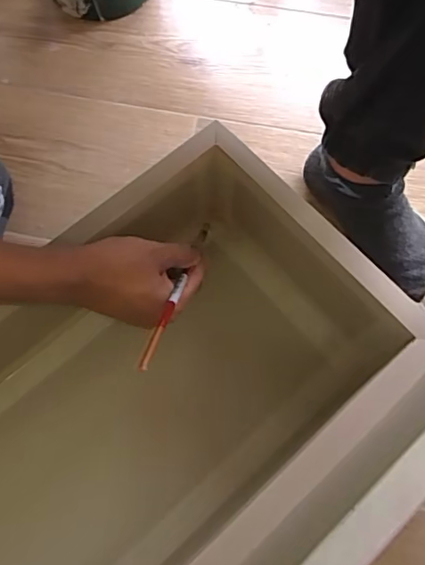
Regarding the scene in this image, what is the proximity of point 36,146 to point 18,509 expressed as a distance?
16.04 inches

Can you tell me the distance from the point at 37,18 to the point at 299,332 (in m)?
0.574

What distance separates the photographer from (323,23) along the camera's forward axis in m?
0.655

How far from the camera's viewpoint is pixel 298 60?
2.191 feet

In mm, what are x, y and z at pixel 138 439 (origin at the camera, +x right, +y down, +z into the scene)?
(-74, 149, 520)

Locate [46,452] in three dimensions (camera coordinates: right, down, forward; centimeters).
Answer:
(-16.4, 16.2, 51.5)

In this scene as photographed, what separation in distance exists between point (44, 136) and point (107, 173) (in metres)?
0.103

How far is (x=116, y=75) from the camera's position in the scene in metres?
0.645

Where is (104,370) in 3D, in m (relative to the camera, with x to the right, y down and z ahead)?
(-0.112, 0.087, 0.531)

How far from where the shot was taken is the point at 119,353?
21.12 inches

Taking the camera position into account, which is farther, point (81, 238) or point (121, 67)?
point (121, 67)

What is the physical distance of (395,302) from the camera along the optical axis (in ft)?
1.324

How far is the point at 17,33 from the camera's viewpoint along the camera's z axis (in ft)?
2.172

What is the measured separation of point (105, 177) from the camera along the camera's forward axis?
0.611 m

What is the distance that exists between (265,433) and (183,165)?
27.6 centimetres

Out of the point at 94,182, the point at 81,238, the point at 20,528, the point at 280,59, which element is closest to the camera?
the point at 81,238

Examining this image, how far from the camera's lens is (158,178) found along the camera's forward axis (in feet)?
1.438

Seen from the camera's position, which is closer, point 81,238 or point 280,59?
point 81,238

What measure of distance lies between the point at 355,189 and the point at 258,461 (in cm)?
28.6

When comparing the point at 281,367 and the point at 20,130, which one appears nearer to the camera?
the point at 281,367

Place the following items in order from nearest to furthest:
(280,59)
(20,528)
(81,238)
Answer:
(81,238) → (20,528) → (280,59)

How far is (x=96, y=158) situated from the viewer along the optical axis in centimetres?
61.6

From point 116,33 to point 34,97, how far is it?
150 millimetres
